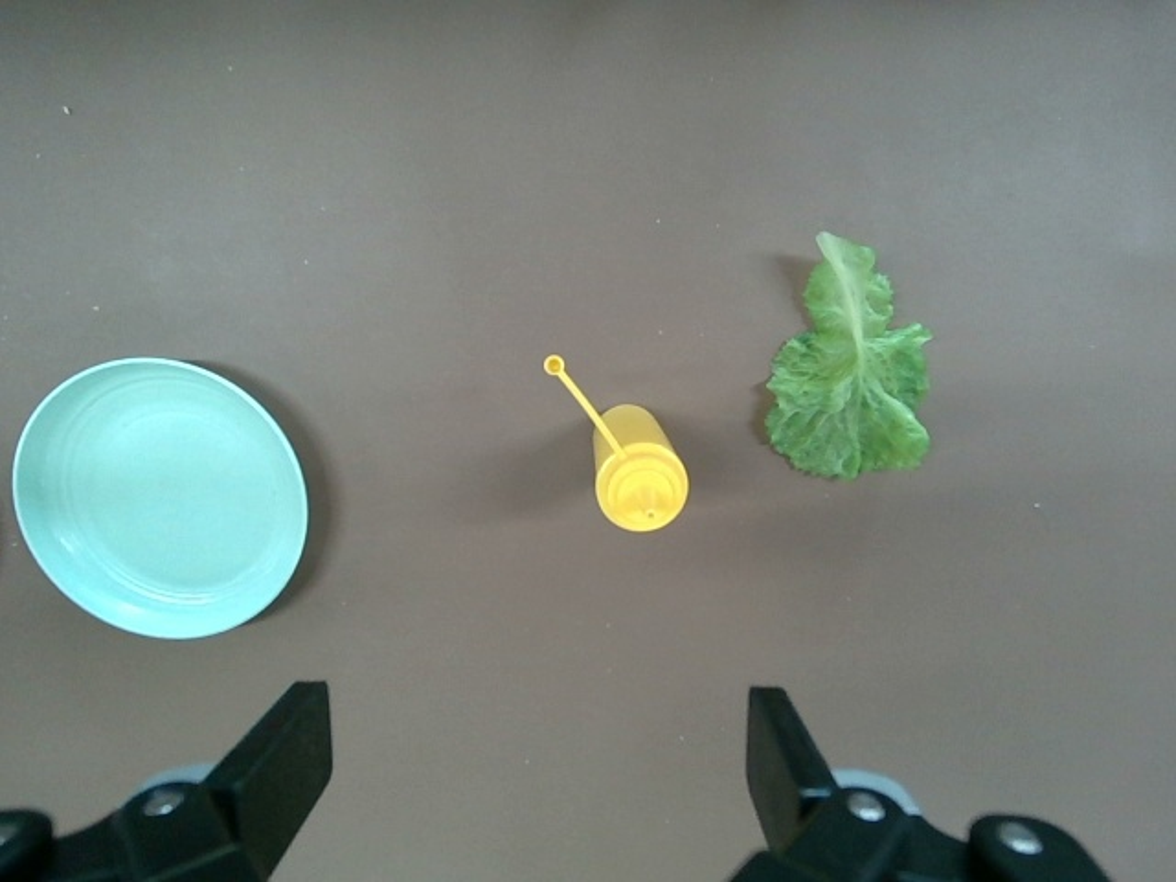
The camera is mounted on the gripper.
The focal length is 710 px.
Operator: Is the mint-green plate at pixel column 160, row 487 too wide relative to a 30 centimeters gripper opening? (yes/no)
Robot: no
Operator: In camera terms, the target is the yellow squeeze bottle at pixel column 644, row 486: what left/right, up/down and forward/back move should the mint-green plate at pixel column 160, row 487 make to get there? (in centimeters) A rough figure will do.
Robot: right 33, up 1, back 15
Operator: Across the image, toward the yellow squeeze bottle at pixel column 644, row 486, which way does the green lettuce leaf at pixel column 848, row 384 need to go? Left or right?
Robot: left
